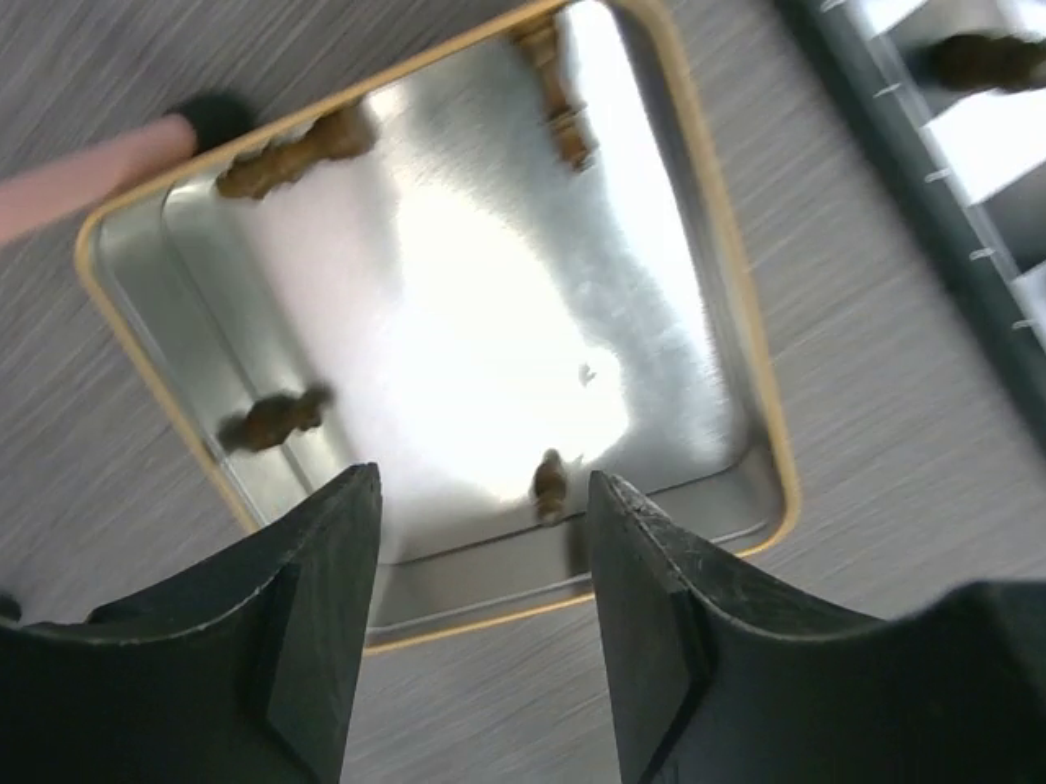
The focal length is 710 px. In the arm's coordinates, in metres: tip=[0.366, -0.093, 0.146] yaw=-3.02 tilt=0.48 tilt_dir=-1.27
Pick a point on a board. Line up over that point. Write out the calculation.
Board: at (1001, 164)
Going straight down, the gripper lands at: (515, 313)
Error right in the picture ~ 0.152 m
Error up in the picture ~ 0.058 m
Picture right, in the arm's axes = (cos(yaw), sin(yaw)) = (cos(-3.02), sin(-3.02)) = (-0.993, -0.121)
Picture up, in the arm's axes = (-sin(yaw), cos(yaw)) = (0.121, -0.993)
Move = error right * picture right + error up * picture up = 0.152 * (-0.993, -0.121) + 0.058 * (0.121, -0.993) = (-0.144, -0.076) m
Goal = tip + move = (0.366, -0.093) + (-0.144, -0.076) = (0.222, -0.169) m
Distance to move = sqrt((-0.144)**2 + (-0.076)**2) = 0.163 m
Lined up before the move (within 0.02 m)? 0.163 >= 0.02, so no
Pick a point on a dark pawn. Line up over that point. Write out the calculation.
Dark pawn: at (1005, 64)
Going straight down, the gripper lands at: (515, 313)
Error right in the picture ~ 0.132 m
Error up in the picture ~ 0.085 m
Picture right, in the arm's axes = (cos(yaw), sin(yaw)) = (cos(-3.02), sin(-3.02)) = (-0.993, -0.121)
Picture up, in the arm's axes = (-sin(yaw), cos(yaw)) = (0.121, -0.993)
Move = error right * picture right + error up * picture up = 0.132 * (-0.993, -0.121) + 0.085 * (0.121, -0.993) = (-0.121, -0.100) m
Goal = tip + move = (0.366, -0.093) + (-0.121, -0.100) = (0.245, -0.193) m
Distance to move = sqrt((-0.121)**2 + (-0.100)**2) = 0.157 m
Lined up before the move (within 0.02 m)? 0.157 >= 0.02, so no
